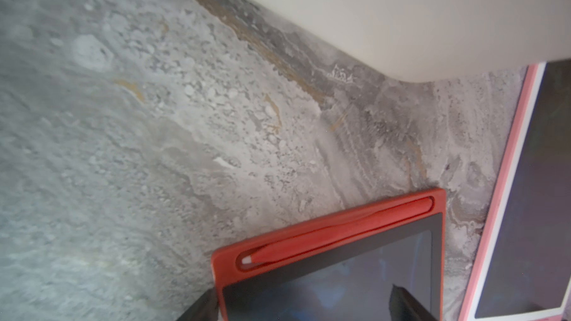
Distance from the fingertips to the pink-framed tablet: 0.246 m.
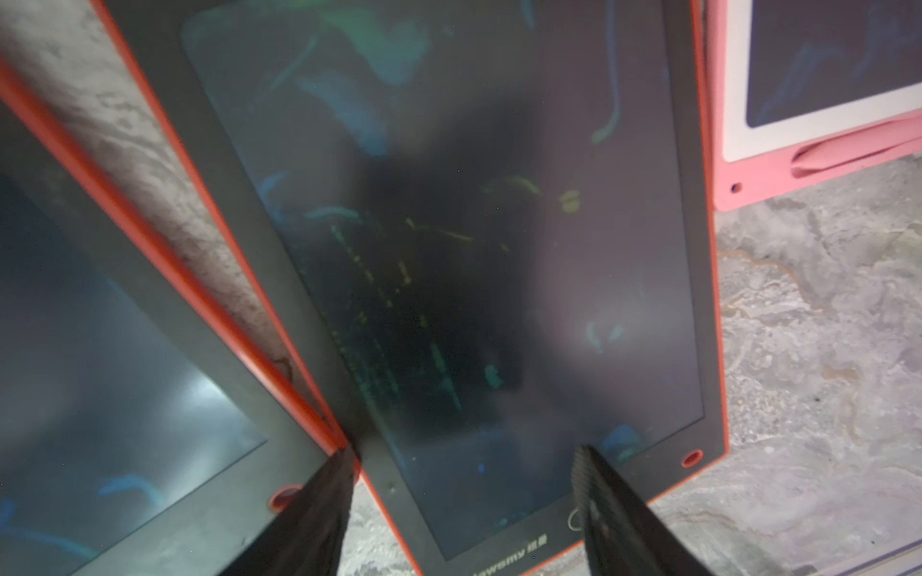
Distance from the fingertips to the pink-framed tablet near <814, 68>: 0.168 m.
